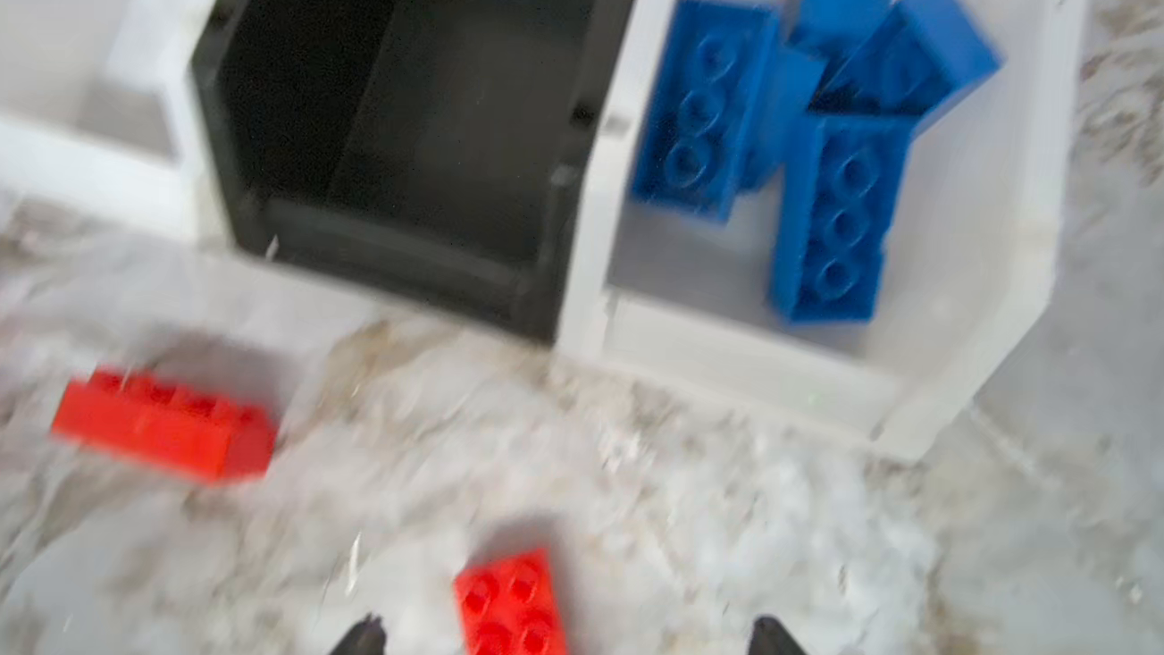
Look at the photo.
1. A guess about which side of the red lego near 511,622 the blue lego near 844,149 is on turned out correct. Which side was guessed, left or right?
Right
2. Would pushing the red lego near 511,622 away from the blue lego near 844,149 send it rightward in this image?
No
